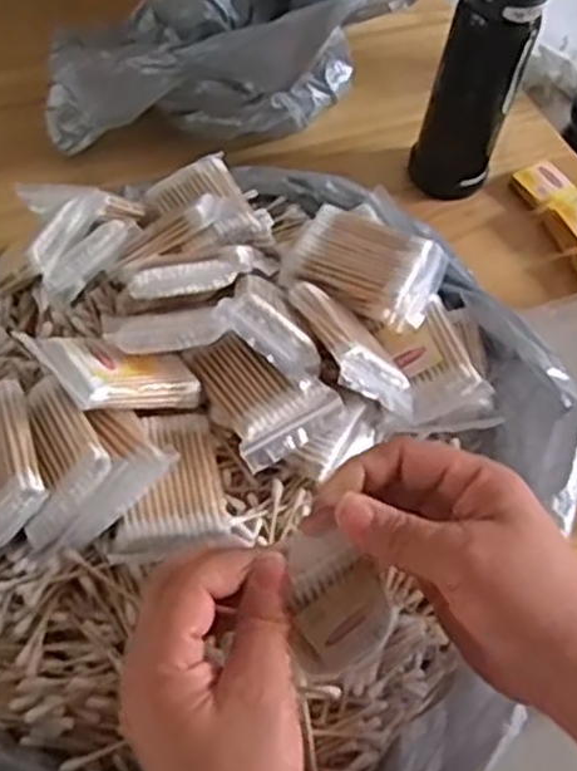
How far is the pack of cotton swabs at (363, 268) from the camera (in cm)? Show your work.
Edge pixels: (297, 236), (434, 295)
Physical size ≈ 9.1 cm
Size in pixels = √((434 - 297)² + (295 - 236)²) = 149 px
Focal length ≈ 890 px
Distance = focal length × physical size / size in pixels = 890 × 9.1 / 149 = 54.4 cm
